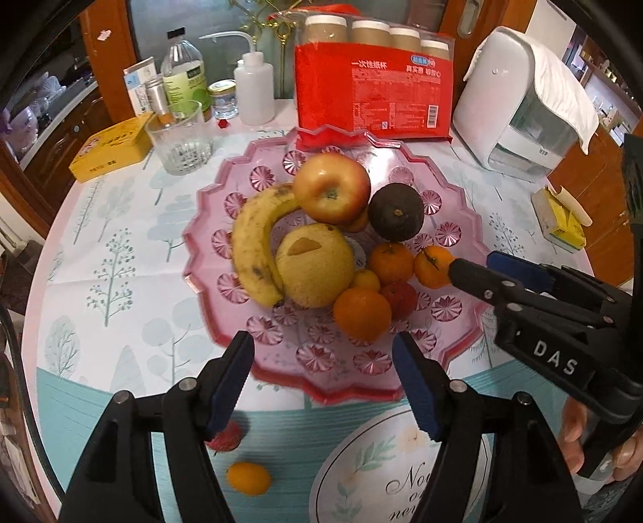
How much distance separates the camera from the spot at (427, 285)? 20.8 centimetres.
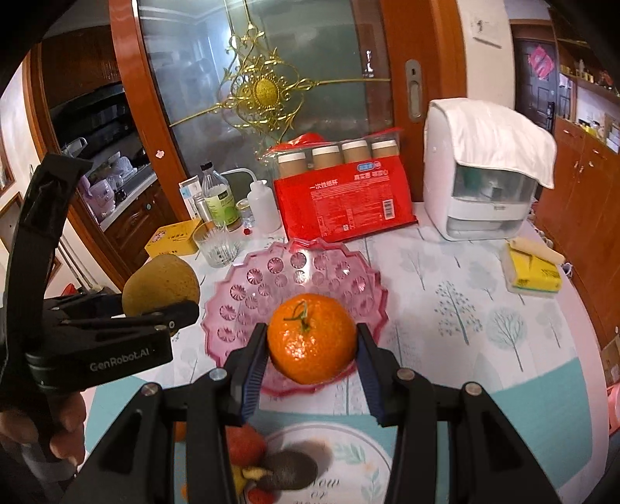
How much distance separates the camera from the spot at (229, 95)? 45.7 centimetres.
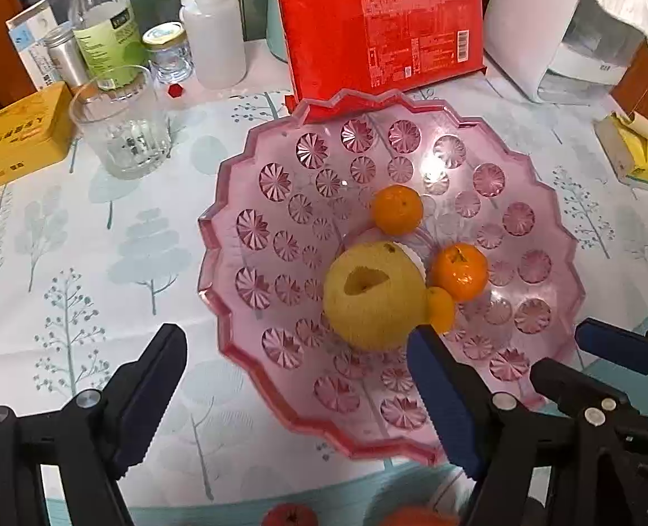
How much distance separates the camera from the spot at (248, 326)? 19.2 centimetres.
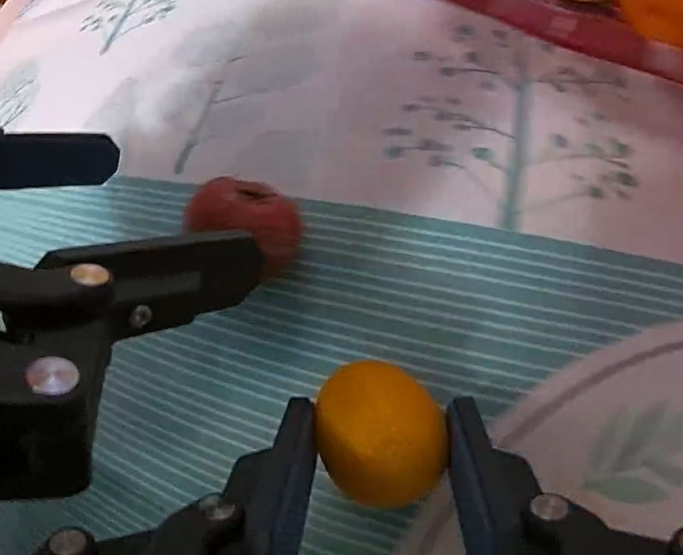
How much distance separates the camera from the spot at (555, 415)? 12.5 centimetres.
